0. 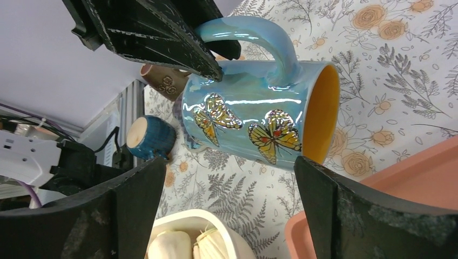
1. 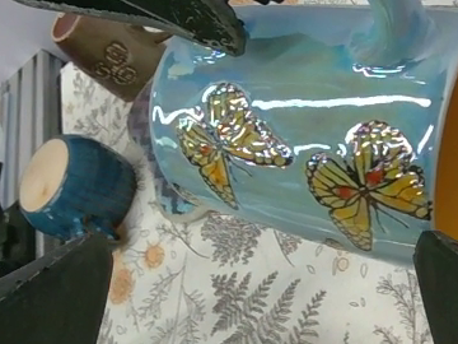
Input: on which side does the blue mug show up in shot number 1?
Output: Left.
